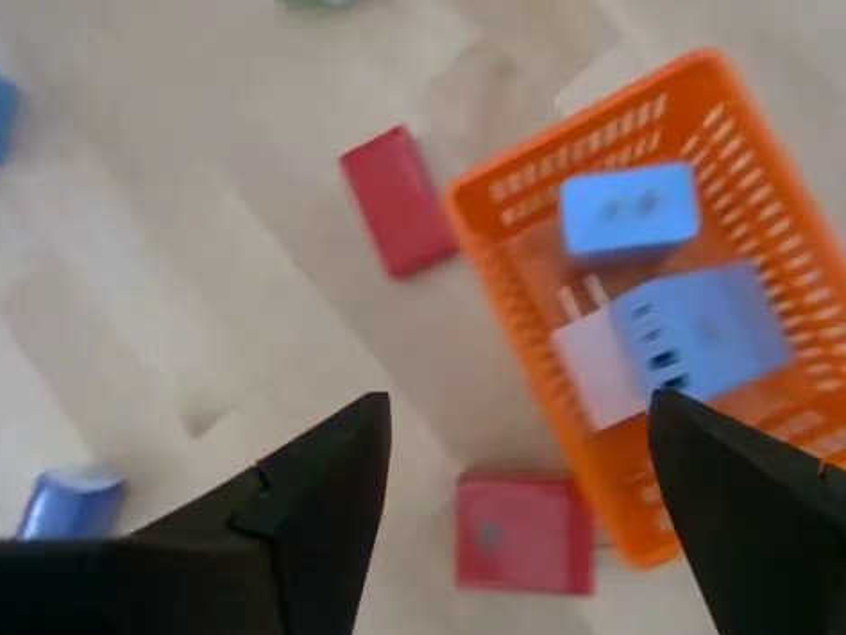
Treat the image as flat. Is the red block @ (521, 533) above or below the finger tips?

below

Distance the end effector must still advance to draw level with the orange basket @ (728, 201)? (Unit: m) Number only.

0.140

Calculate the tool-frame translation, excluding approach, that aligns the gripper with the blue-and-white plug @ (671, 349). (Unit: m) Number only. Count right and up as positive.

[0.061, -0.028]

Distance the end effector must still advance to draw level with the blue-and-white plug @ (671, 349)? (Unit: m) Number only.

0.096

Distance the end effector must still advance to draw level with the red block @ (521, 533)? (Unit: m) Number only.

0.088

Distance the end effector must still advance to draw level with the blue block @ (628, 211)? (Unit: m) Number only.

0.105

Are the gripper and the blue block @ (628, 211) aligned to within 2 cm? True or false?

false

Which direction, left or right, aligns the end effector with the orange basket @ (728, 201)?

right

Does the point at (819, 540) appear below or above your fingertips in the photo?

below

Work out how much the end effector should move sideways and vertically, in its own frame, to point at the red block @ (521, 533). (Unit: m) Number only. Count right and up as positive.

[0.009, -0.103]

